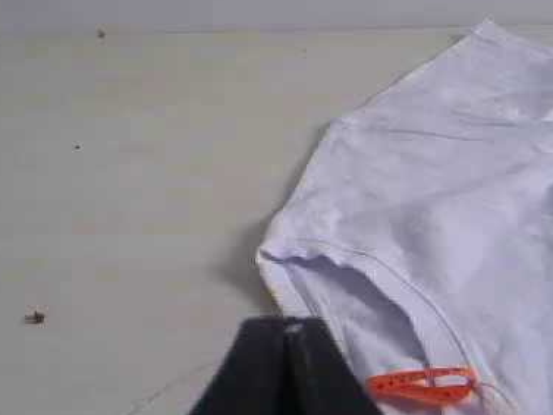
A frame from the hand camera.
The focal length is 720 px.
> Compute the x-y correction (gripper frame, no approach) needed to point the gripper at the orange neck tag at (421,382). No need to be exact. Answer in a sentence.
Go 6 centimeters to the right and 13 centimeters down.
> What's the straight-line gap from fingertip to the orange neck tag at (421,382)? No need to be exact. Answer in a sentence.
It's 22 centimeters.
